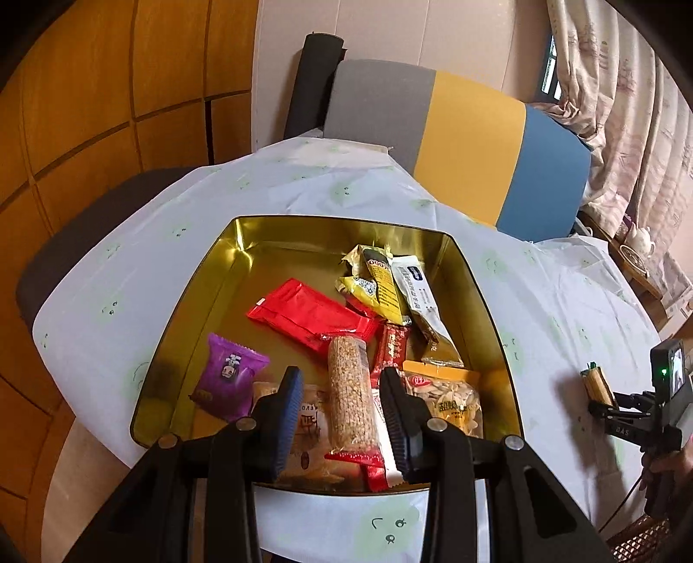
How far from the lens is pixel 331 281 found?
0.301 metres

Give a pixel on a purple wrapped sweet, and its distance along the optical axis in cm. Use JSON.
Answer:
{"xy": [230, 373], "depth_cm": 18.1}

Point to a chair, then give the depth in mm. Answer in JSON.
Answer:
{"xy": [468, 143], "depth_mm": 756}

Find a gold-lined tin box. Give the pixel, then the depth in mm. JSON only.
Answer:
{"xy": [208, 286], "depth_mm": 249}

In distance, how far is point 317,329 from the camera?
0.760 feet

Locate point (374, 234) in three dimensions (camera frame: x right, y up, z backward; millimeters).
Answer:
(42, 83, -318)

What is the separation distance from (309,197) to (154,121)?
0.728m

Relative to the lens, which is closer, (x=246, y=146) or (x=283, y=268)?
(x=283, y=268)

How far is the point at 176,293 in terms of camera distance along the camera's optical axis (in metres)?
0.267

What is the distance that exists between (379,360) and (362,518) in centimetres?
12.7

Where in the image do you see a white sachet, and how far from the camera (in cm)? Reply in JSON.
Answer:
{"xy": [418, 290], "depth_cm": 28.5}

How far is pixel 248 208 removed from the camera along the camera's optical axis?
1.311 ft

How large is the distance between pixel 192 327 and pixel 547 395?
14.97 inches

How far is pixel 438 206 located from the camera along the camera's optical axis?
45.8cm

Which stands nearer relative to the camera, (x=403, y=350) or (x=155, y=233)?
(x=403, y=350)

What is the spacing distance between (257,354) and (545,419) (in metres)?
0.297

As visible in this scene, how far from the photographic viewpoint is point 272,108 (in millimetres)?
1080

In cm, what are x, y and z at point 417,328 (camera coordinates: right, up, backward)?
(7.9, -2.7, -26.4)

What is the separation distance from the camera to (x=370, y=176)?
0.486m

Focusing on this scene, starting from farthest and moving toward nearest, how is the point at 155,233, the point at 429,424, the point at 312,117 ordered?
the point at 312,117
the point at 155,233
the point at 429,424

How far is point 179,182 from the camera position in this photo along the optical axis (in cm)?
47.6

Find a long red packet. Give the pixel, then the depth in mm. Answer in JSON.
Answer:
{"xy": [308, 314], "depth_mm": 242}
